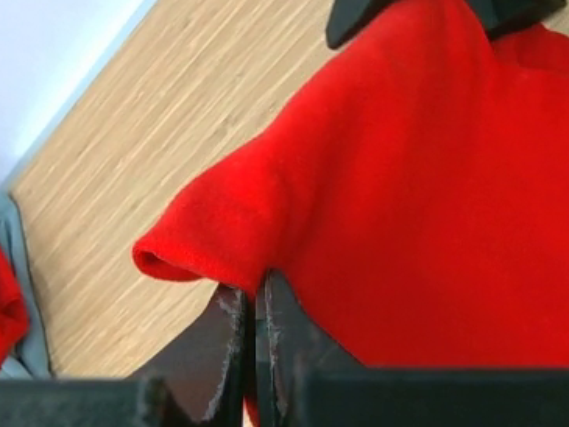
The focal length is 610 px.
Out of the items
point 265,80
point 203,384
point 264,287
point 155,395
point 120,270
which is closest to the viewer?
point 155,395

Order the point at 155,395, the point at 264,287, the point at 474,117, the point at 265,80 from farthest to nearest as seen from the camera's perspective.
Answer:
the point at 265,80 > the point at 474,117 > the point at 264,287 > the point at 155,395

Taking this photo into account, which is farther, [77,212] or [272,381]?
[77,212]

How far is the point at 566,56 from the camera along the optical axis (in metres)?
0.294

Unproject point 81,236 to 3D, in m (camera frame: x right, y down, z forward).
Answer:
(-0.172, 0.019, 0.516)

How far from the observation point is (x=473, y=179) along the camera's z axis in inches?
9.80

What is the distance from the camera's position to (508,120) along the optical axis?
0.266 m

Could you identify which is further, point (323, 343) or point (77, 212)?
point (77, 212)

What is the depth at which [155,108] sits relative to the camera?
49.4 centimetres

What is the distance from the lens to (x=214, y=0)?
477 mm

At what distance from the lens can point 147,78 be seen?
0.507 metres

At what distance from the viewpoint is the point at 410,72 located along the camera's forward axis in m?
0.224

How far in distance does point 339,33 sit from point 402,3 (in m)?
0.039

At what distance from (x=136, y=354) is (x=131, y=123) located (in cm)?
18.9

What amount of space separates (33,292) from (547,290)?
0.444 meters

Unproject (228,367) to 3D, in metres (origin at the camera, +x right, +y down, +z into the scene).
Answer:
(-0.008, 0.021, 0.085)

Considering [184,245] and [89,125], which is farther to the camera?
[89,125]

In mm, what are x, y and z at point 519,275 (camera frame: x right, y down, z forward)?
(92, 24, 242)

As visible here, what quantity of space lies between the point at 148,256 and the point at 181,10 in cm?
40.2

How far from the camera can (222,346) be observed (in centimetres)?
9.4

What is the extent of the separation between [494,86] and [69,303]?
384 mm

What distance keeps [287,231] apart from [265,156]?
0.021 metres

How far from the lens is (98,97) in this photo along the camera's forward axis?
0.545 metres
